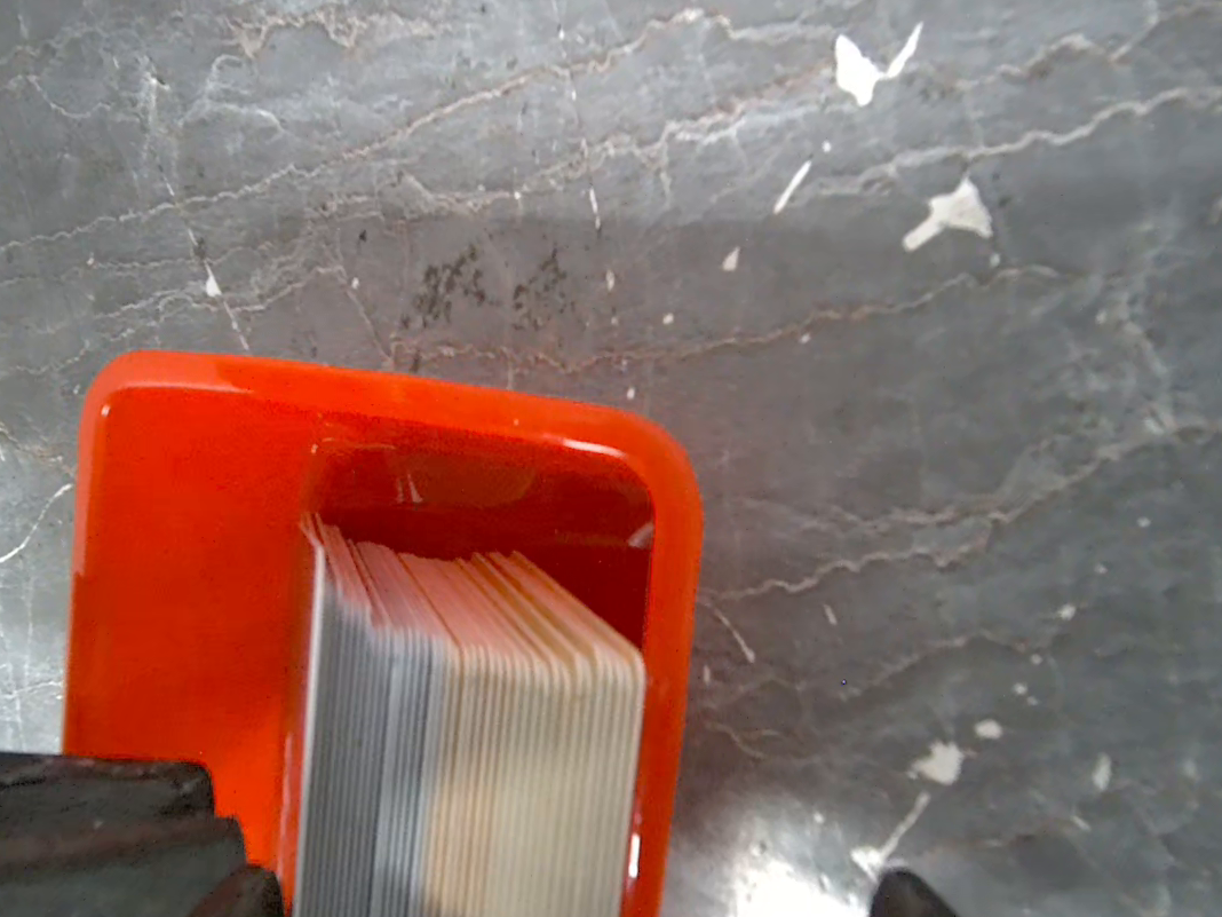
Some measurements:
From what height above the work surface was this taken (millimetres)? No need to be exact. 121 millimeters
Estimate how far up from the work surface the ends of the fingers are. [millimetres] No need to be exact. 35 millimeters
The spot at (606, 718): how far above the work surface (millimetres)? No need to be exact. 42 millimeters
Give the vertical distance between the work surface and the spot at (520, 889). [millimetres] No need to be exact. 44 millimeters
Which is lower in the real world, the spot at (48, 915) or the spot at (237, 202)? The spot at (237, 202)
